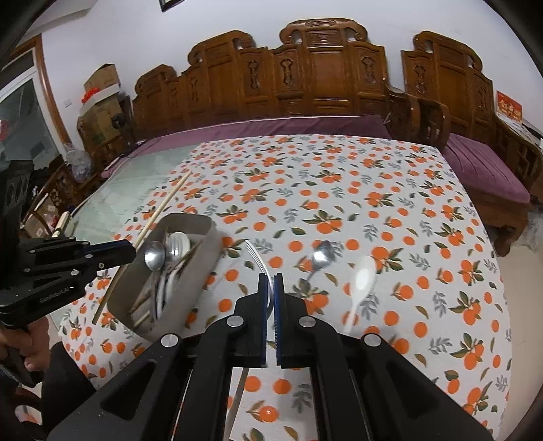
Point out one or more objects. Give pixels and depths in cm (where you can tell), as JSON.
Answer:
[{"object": "tray", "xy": [200, 268], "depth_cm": 28.5}, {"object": "metal fork", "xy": [259, 261]}, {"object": "floor", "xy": [523, 294]}]

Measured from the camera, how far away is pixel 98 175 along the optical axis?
1.388 meters

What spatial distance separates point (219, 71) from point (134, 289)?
1445 mm

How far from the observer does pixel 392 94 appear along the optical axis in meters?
0.695

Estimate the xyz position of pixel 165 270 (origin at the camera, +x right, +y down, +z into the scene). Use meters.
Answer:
(-0.171, 0.067, 0.305)

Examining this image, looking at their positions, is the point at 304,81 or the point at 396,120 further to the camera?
the point at 304,81

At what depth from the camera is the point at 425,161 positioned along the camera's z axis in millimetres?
427

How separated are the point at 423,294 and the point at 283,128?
99.8 cm

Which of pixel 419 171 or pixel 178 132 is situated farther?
pixel 178 132

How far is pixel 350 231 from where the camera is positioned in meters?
0.320

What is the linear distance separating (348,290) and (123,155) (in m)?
1.918

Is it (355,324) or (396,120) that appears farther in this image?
(396,120)

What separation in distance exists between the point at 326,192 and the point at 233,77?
1.228 metres

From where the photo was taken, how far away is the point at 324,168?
45.9cm

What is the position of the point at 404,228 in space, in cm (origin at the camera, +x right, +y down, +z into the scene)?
(22.6, -0.1, 30.1)

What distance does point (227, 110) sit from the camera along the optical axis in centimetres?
125.3

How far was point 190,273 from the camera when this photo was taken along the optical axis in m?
0.264

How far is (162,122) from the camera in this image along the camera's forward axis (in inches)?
57.63
